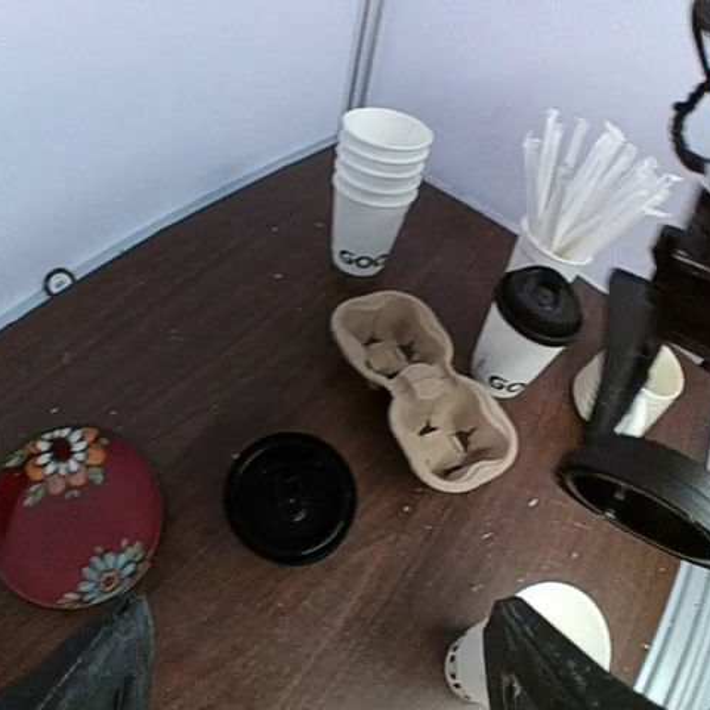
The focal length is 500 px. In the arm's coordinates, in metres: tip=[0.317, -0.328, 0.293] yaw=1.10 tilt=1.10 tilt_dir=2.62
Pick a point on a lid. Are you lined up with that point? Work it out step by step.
Lid: at (290, 484)
Where the gripper would land, going straight down: (282, 684)
Error right in the image ≈ -0.001 m
Error up in the image ≈ 0.134 m
Image right, in the arm's axes = (cos(yaw), sin(yaw)) = (cos(1.10), sin(1.10)) = (0.454, 0.891)
Image up, in the arm's axes = (-sin(yaw), cos(yaw)) = (-0.891, 0.454)
Move = error right · image right + error up · image up = -0.001 · (0.454, 0.891) + 0.134 · (-0.891, 0.454) = (-0.120, 0.060) m
Goal = tip + move = (0.317, -0.328) + (-0.120, 0.060) = (0.197, -0.268) m
Length of the move = √((-0.120)² + 0.060²) = 0.134 m
Lined up (within 0.02 m)? 0.134 ≥ 0.02, so no
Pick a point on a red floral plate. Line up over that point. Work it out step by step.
Red floral plate: at (73, 509)
Where the gripper would land, going straight down: (282, 684)
Error right in the image ≈ -0.176 m
Error up in the image ≈ 0.119 m
Image right, in the arm's axes = (cos(yaw), sin(yaw)) = (cos(1.10), sin(1.10)) = (0.454, 0.891)
Image up, in the arm's axes = (-sin(yaw), cos(yaw)) = (-0.891, 0.454)
Move = error right · image right + error up · image up = -0.176 · (0.454, 0.891) + 0.119 · (-0.891, 0.454) = (-0.186, -0.103) m
Goal = tip + move = (0.317, -0.328) + (-0.186, -0.103) = (0.131, -0.431) m
Length of the move = √((-0.186)² + (-0.103)²) = 0.213 m
Lined up before moving (within 0.02 m)? 0.213 ≥ 0.02, so no
